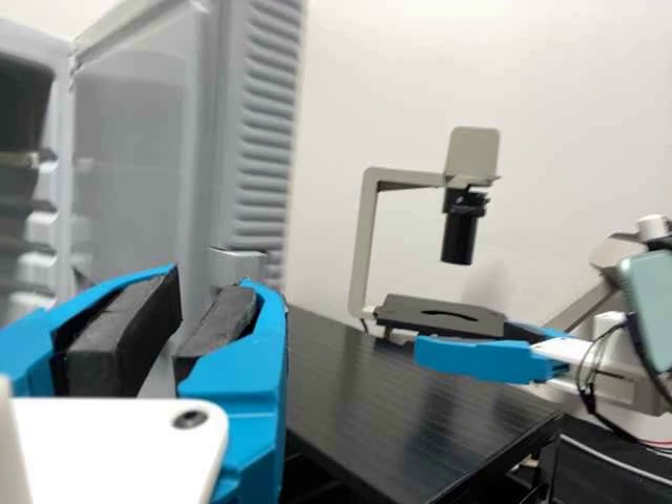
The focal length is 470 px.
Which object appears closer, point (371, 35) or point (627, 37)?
point (627, 37)

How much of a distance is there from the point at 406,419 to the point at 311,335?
200 millimetres

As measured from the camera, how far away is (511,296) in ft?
2.652

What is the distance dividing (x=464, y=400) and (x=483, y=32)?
0.635 m

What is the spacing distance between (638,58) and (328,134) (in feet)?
1.747

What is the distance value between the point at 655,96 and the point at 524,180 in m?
0.210

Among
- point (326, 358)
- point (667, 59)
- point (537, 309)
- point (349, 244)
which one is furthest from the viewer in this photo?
point (349, 244)

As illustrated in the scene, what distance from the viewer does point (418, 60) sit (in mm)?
865

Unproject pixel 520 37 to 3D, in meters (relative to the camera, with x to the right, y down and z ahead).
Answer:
(0.306, -0.347, 0.777)

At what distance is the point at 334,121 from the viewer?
3.128 ft

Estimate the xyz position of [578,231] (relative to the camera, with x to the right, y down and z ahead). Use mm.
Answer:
(386, -28, 750)

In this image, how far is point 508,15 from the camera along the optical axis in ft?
2.575

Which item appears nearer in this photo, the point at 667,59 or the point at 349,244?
the point at 667,59

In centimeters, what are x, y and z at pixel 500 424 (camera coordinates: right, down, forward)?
(14.6, 15.4, 41.6)

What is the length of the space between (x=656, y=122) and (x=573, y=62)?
15.3cm

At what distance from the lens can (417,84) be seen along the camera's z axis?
869 mm

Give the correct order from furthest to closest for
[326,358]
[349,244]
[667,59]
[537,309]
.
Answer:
[349,244]
[537,309]
[667,59]
[326,358]

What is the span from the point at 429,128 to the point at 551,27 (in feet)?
0.791

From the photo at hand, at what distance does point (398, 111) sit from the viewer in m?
0.889

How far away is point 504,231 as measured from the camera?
2.654 ft

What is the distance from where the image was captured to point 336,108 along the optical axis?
95.1 centimetres

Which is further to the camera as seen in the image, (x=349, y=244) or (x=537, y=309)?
(x=349, y=244)

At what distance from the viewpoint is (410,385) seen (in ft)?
1.570
